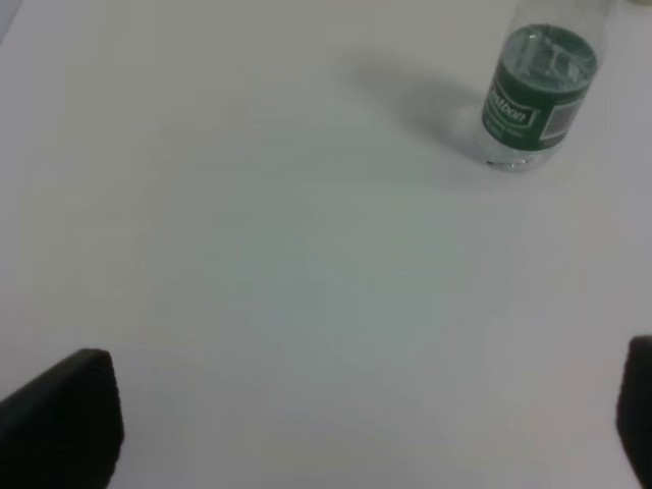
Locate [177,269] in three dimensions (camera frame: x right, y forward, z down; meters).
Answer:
(-0.087, 0.368, 0.017)

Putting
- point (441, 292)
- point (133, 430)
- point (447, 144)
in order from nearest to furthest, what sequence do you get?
point (133, 430)
point (441, 292)
point (447, 144)

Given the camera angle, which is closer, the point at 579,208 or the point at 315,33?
the point at 579,208

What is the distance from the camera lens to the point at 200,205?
400 mm

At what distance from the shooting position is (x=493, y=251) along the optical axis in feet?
1.25

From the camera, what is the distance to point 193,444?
30.2 cm

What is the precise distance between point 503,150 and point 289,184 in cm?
14.2

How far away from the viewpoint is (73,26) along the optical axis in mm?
512

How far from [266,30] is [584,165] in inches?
10.64

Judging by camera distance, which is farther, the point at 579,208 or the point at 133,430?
the point at 579,208

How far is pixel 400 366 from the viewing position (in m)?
0.33

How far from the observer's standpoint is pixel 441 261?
0.38m

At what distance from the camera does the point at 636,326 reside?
352 millimetres

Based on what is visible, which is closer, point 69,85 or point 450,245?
point 450,245

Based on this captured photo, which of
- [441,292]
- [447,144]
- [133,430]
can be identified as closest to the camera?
[133,430]

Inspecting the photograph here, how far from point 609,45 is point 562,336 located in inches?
11.24

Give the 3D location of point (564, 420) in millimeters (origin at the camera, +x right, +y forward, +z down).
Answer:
(121, 315, 91)

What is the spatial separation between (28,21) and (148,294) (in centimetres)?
29.9

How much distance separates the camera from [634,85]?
0.48 m

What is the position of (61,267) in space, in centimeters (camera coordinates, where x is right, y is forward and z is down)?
(-15.4, 36.7, 1.6)

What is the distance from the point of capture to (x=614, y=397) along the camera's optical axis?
0.32 metres

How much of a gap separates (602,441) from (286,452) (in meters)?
0.16

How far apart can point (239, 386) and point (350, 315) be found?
7.3 cm
